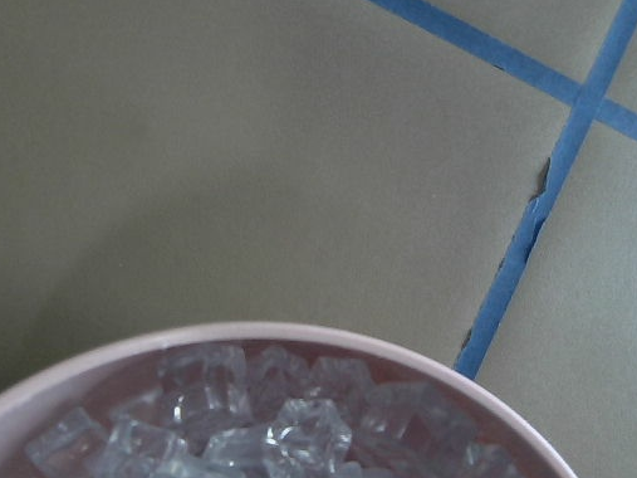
Tell me the distance from the viewpoint to the point at <126, 186>. (Unit: millimeters) Tell me briefly.
Answer: It's 223 millimeters away.
What's the z-distance of the point at <15, 62> from the camera, in millimeters? Tell me briefly.
Answer: Estimated at 216 millimeters.
please estimate depth for the point at <599, 273>
(Unit: millimeters) Tell me briefly.
Answer: Maybe 248 millimeters.
How far is the point at <331, 213> from me, looking through this camera, in millimeters? Tell me briefly.
Answer: I'd say 233 millimeters.
